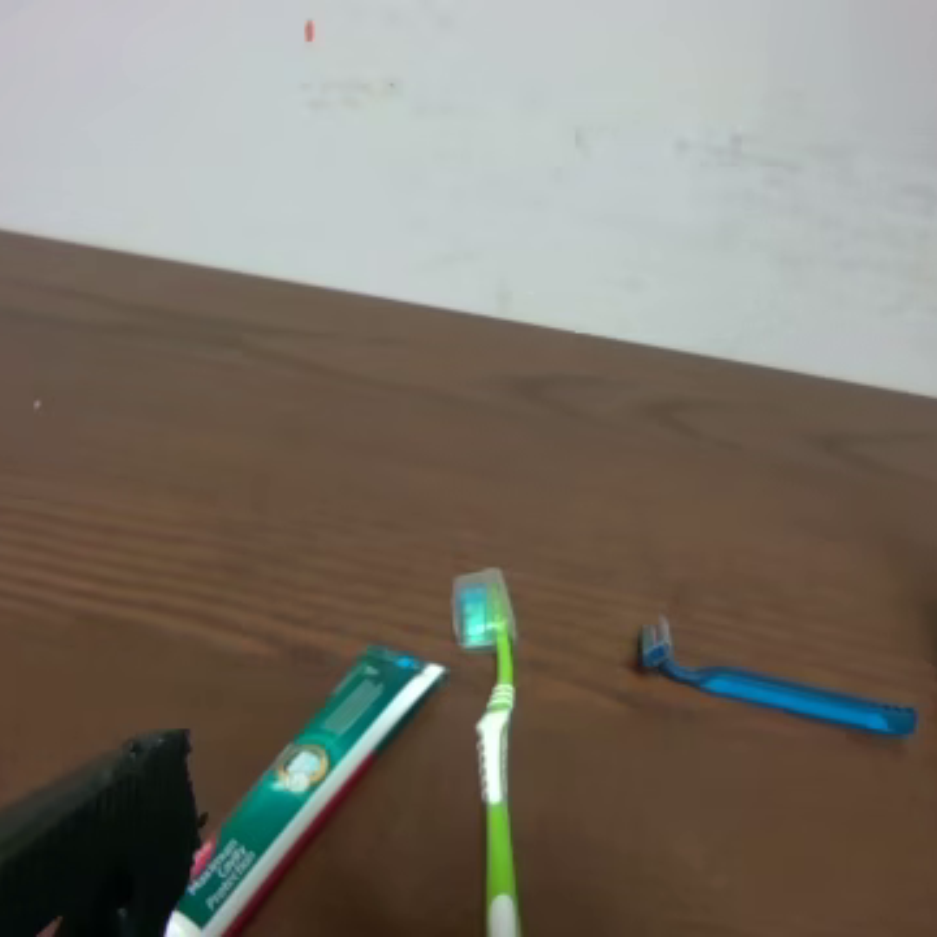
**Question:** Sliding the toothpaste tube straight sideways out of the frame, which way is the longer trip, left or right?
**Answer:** Right.

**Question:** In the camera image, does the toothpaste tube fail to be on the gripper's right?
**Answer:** Yes.

